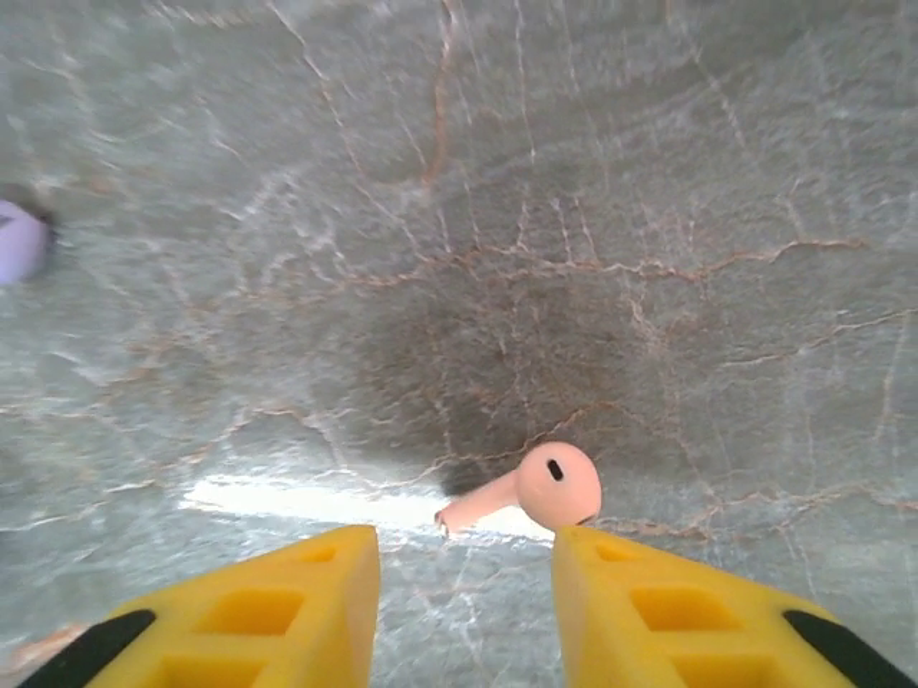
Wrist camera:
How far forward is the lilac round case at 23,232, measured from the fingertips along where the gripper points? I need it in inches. 1.4
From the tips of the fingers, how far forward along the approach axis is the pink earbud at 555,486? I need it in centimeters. 1.3
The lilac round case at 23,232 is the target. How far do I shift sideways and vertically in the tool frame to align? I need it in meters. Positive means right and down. [-0.085, -0.044]
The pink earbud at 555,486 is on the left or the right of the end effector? right
